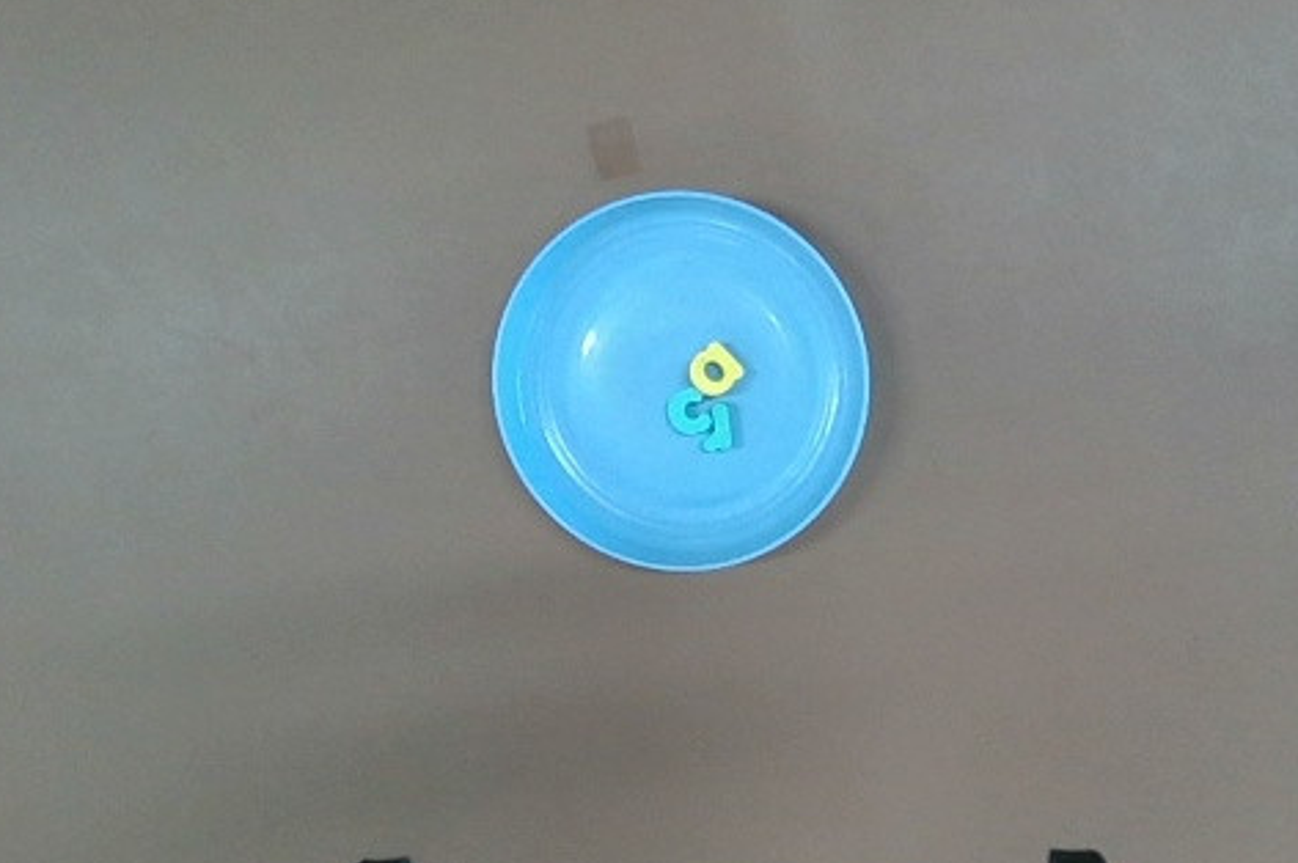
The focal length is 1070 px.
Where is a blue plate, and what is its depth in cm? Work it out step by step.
Pixel: (653, 278)
Edges: (680, 193), (680, 570)
Span in pixels = 570 − 193 = 377 px
Actual span ≈ 19.7 cm
Depth = focal length × actual span / span in pixels = 1070 × 19.7 / 377 = 55.9 cm
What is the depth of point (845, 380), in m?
0.559
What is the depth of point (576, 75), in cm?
56.0
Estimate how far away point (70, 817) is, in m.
0.633
